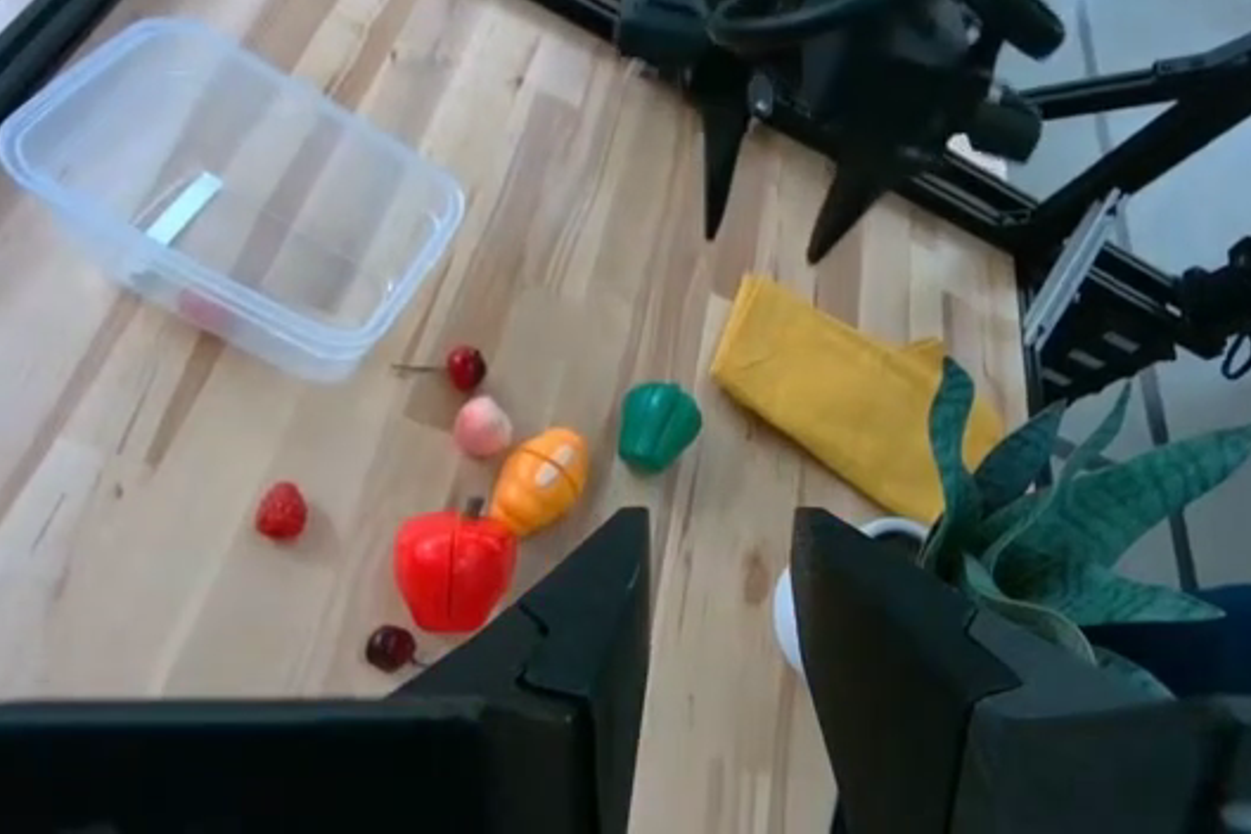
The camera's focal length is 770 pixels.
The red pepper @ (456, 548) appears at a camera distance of 14.2 inches.
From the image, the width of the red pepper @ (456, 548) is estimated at 2.2 inches.
